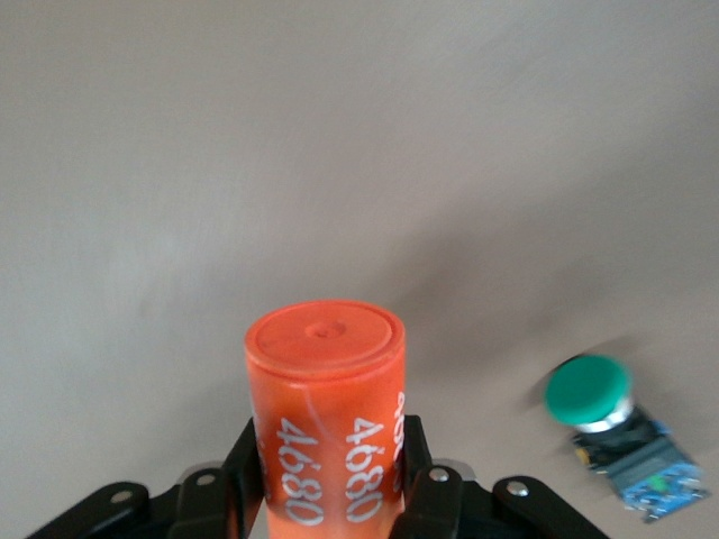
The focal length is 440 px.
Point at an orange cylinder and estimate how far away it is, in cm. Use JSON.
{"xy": [326, 358], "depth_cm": 11.3}
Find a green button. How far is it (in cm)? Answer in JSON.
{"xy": [585, 390], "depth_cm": 19.5}
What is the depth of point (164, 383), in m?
0.24
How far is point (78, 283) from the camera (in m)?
0.22
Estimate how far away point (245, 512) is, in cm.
12.4
